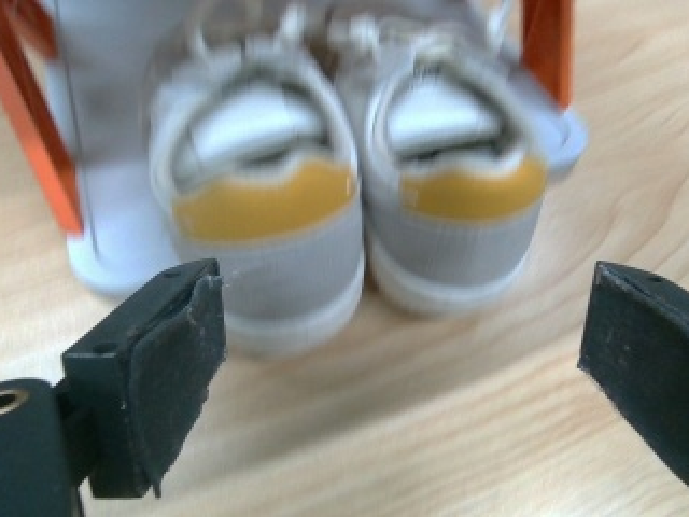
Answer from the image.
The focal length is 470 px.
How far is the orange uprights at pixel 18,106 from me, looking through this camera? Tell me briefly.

Estimated at 16.2 centimetres.

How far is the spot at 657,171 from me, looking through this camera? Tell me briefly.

Estimated at 23.7 centimetres.

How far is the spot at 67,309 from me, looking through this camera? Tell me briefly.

Estimated at 18.2 centimetres.

